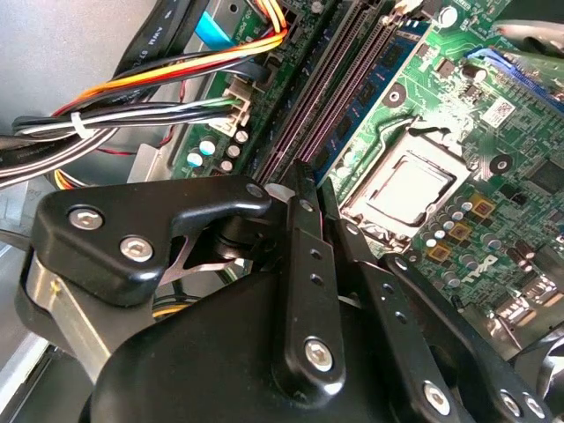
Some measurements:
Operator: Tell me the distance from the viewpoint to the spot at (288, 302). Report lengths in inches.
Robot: 3.0
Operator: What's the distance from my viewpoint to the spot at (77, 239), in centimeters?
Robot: 6.8
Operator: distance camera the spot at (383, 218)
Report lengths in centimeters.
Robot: 20.1
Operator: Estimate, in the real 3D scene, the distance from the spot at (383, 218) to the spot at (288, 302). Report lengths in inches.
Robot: 5.5
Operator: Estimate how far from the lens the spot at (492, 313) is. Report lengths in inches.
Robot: 9.8
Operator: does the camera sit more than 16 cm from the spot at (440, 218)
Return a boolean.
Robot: True
